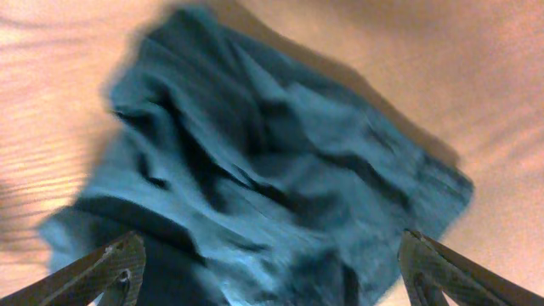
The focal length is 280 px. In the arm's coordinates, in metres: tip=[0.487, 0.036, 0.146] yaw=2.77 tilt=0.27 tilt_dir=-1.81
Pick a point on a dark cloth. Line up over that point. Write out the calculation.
Dark cloth: at (269, 184)
Spot straight below the gripper: (276, 164)
Gap right in the image: about -0.006 m
Gap up in the image: about -0.016 m
Image right, in the arm's axes = (cos(yaw), sin(yaw)) = (cos(2.77), sin(2.77)) = (-0.932, 0.363)
Image up, in the arm's axes = (-sin(yaw), cos(yaw)) = (-0.363, -0.932)
Move = gap right * image right + gap up * image up = -0.006 * (-0.932, 0.363) + (-0.016) * (-0.363, -0.932) = (0.011, 0.013) m
Target = tip + move = (0.487, 0.036) + (0.011, 0.013) = (0.498, 0.049) m
Length of the move = sqrt(0.011^2 + 0.013^2) = 0.017 m
Already lined up (within 0.02 m)? 0.017 < 0.02, so yes
